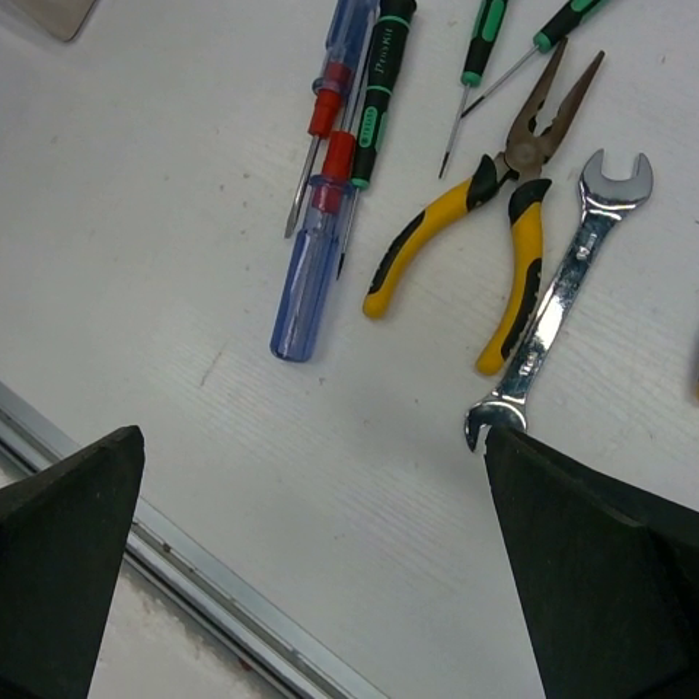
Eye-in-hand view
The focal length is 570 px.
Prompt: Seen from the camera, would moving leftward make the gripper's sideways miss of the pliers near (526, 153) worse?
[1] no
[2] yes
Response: 2

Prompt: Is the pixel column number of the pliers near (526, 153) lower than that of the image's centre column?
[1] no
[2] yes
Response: 1

